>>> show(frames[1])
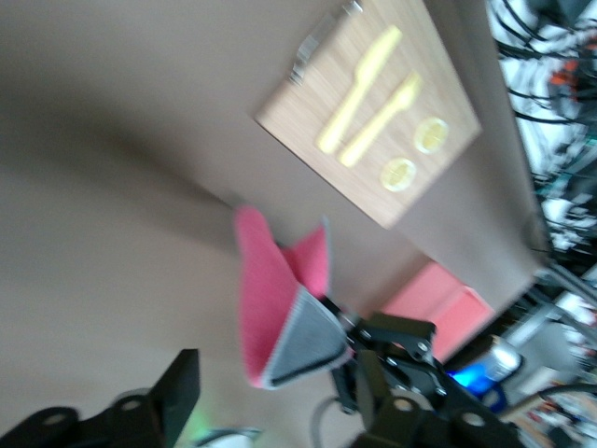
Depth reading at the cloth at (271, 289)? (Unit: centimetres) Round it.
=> 33
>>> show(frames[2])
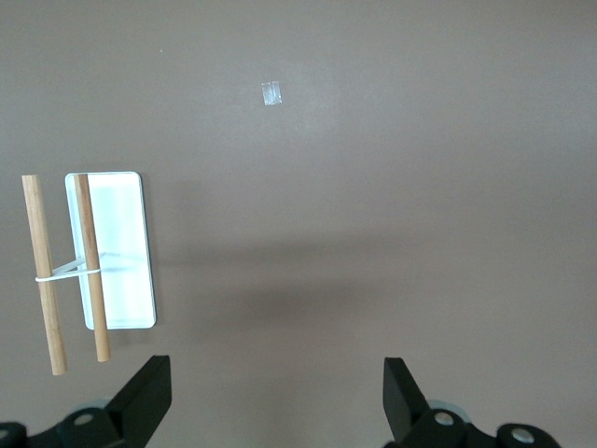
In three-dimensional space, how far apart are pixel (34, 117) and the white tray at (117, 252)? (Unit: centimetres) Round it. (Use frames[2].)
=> 22
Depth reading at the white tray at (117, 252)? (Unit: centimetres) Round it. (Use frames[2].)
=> 54
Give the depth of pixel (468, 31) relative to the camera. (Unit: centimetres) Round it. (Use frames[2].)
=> 50
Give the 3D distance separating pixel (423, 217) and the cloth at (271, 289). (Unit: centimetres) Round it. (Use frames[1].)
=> 49
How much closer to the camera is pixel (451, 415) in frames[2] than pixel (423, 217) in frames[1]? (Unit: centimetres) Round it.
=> 63
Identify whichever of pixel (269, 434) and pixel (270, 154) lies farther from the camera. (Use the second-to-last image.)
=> pixel (269, 434)
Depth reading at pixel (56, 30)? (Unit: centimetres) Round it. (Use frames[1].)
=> 31
